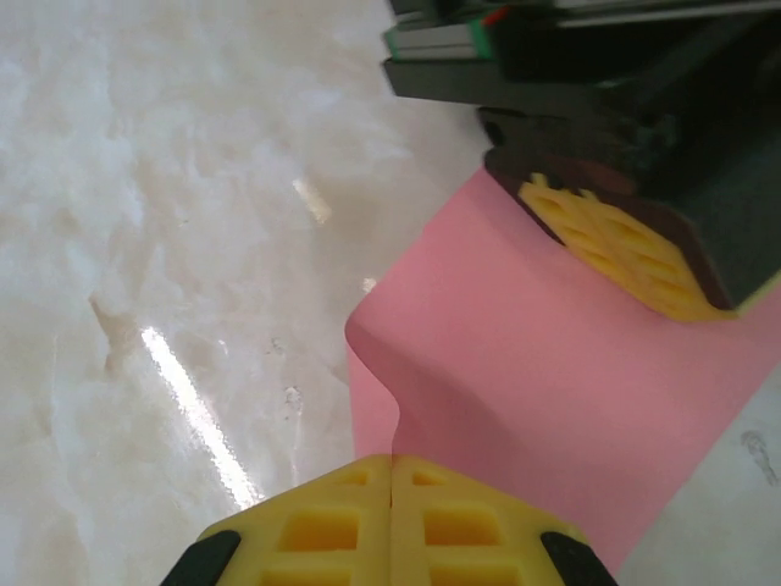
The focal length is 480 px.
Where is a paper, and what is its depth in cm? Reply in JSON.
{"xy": [505, 366], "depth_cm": 13.3}
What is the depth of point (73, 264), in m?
0.152
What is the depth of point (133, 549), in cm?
13.3
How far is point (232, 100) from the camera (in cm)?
15.9
